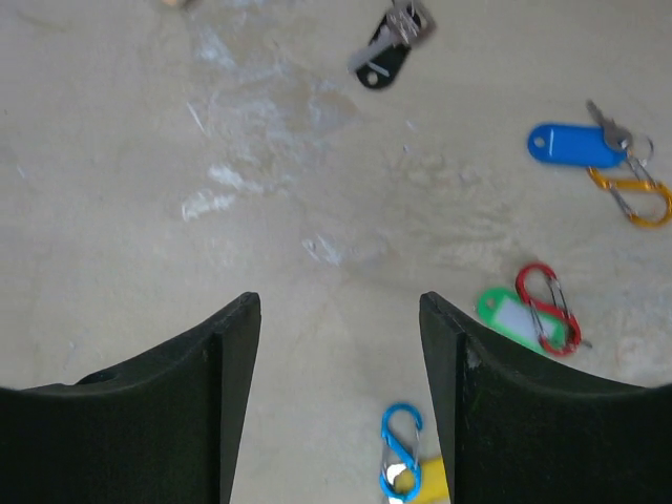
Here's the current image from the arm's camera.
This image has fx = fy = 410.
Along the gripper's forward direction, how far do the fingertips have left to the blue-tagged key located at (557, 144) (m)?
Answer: Approximately 0.100 m.
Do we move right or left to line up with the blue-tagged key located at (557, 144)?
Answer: Right, as far as I can tell.
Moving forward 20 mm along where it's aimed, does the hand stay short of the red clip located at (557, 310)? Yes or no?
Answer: yes
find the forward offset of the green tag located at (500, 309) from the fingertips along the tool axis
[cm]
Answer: Still 3.5 cm.
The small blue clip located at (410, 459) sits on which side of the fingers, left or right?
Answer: Right, judging by the image.
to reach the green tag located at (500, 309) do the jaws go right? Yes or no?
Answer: yes
